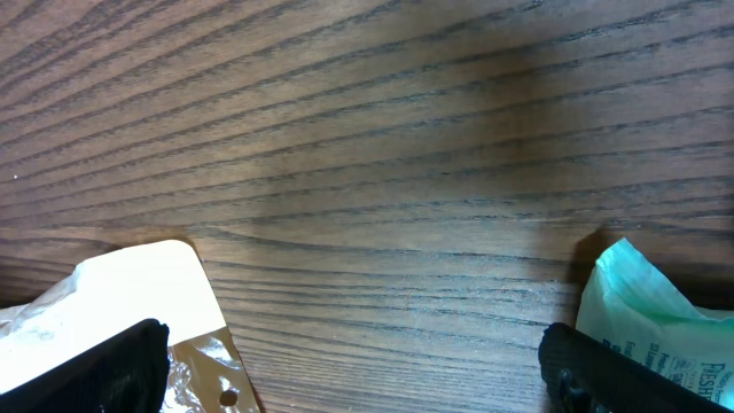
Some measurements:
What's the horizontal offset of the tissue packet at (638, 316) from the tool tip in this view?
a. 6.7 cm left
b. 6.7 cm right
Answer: b
